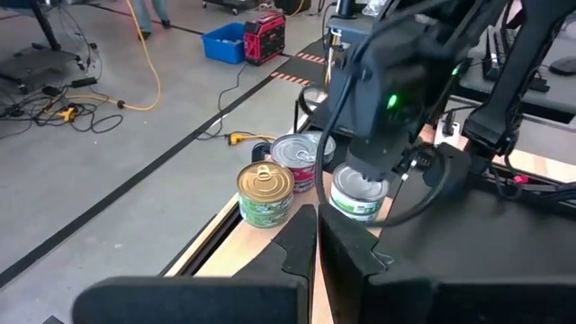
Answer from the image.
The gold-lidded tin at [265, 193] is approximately 7 centimeters in width.
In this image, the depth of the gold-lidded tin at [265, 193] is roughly 42 centimeters.
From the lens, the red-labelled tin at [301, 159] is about 48 centimeters away.
